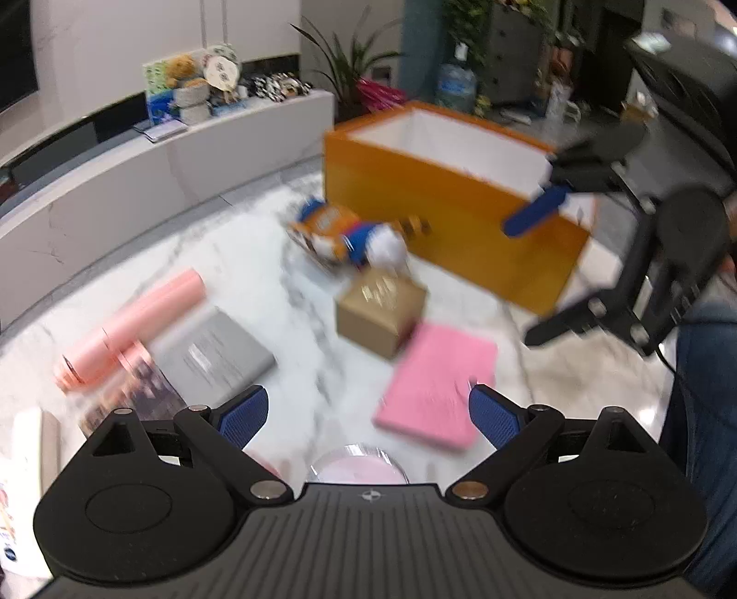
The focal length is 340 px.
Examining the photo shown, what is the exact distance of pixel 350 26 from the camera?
1373 mm

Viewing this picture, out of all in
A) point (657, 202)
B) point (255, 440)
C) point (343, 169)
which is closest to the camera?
point (657, 202)

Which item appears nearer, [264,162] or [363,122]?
[363,122]

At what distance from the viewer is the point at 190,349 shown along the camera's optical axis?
0.873ft

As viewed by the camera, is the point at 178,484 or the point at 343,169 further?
the point at 343,169

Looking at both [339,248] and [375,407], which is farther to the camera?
[339,248]

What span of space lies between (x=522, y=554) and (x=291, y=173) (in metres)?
1.520

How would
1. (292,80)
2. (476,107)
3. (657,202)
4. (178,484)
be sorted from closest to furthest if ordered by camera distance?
(178,484)
(657,202)
(292,80)
(476,107)

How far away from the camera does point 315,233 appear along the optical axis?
32.9cm

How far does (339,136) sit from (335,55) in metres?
1.487

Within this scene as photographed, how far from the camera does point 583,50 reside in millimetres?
3325

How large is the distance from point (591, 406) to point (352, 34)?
1.946 meters

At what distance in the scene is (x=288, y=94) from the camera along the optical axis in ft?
4.073

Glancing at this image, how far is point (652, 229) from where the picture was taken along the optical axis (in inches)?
4.84

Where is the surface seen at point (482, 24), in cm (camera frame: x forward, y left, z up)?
(164.2, -75.0, 191.2)

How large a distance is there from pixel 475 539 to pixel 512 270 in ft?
0.967

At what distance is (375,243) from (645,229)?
226 mm

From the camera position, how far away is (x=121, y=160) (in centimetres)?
86.7

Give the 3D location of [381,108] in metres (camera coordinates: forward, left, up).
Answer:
(1.573, -0.053, 1.030)

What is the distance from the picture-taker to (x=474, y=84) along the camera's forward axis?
6.293ft

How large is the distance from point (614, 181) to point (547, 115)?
11.532ft

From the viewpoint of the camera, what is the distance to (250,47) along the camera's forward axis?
3.701 feet

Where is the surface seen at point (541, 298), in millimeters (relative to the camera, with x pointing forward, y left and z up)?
(307, -166, 10)
